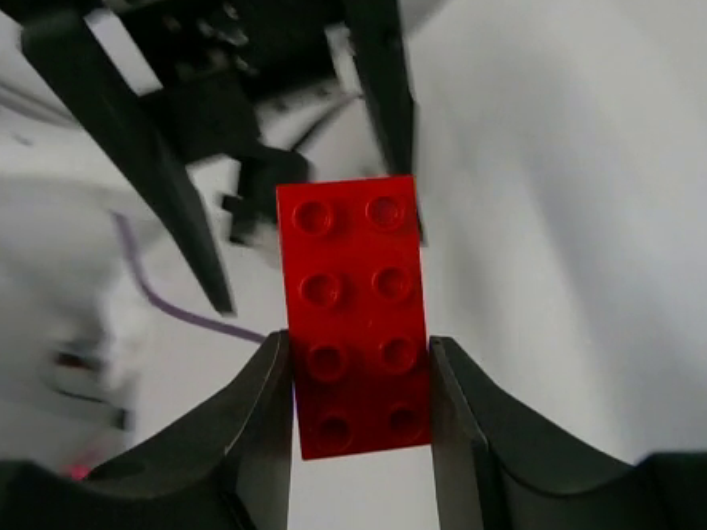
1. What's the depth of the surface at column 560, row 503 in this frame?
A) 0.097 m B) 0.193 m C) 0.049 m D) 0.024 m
C) 0.049 m
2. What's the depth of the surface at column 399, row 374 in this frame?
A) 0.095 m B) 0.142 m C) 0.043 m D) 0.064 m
B) 0.142 m
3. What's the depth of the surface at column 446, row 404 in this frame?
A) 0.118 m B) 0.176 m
A) 0.118 m
